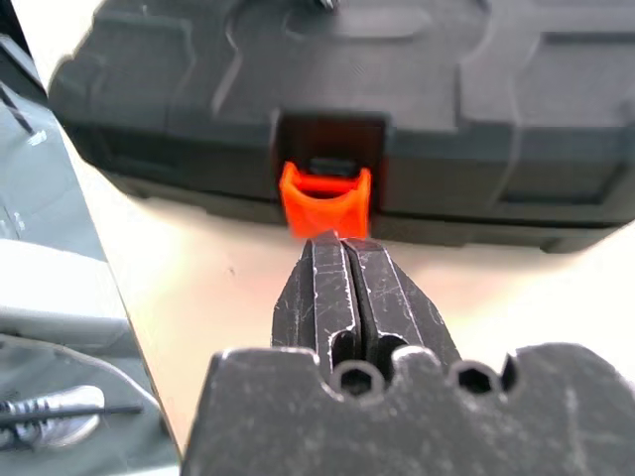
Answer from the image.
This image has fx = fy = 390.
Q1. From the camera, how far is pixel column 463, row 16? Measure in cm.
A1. Roughly 15.5 centimetres.

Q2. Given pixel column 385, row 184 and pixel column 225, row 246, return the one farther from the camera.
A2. Probably pixel column 225, row 246.

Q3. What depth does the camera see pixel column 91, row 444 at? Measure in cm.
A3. The camera is 87.3 centimetres from pixel column 91, row 444.

